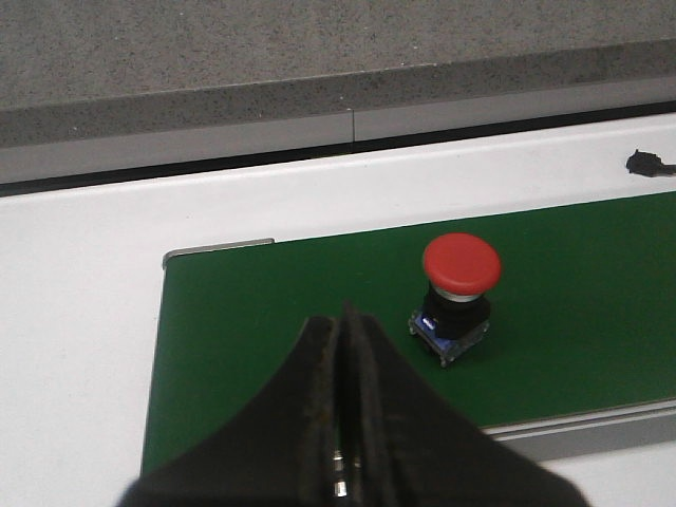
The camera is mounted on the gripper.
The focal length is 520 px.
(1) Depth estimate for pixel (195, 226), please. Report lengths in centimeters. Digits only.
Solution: 48
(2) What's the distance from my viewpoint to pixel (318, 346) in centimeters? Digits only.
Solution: 10
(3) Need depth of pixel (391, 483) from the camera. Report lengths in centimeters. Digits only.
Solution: 6
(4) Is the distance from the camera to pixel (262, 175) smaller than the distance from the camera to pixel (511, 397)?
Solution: No.
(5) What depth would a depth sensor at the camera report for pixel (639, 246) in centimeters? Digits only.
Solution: 35
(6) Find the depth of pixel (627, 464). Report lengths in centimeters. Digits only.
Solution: 32
